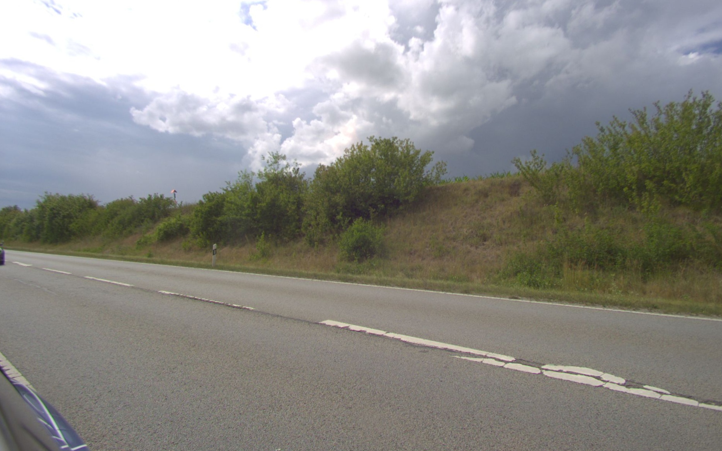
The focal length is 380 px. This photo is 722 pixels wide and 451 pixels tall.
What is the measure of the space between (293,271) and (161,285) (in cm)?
478

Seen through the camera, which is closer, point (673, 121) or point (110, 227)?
point (673, 121)

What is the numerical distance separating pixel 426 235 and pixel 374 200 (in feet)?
13.3

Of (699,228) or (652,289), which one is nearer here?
(652,289)

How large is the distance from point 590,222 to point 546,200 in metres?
3.13

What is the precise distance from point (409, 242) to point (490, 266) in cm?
394

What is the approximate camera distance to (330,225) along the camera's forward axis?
18.9 metres

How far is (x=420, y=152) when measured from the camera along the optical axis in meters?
19.1

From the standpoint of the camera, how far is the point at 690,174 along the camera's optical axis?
11243 mm

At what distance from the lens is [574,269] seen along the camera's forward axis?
1056 centimetres

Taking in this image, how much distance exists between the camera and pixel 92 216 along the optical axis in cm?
4390

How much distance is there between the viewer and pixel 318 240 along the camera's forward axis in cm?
1878

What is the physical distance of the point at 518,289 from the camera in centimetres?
910

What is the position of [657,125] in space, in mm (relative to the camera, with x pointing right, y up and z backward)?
(9502, 3117, -12527)

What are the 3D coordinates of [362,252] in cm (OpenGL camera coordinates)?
(7, -109, -1603)

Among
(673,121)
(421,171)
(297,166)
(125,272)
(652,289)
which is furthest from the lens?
(297,166)

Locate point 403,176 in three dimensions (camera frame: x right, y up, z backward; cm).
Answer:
(209, 236, -1896)

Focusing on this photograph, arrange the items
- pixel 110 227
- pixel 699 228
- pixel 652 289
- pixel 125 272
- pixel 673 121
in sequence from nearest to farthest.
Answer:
pixel 652 289 < pixel 699 228 < pixel 673 121 < pixel 125 272 < pixel 110 227

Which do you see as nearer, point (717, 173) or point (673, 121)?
point (717, 173)

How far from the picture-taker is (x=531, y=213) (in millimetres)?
13963

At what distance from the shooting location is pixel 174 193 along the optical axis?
1474 inches

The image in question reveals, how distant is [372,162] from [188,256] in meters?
12.9

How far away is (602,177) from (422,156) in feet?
25.9
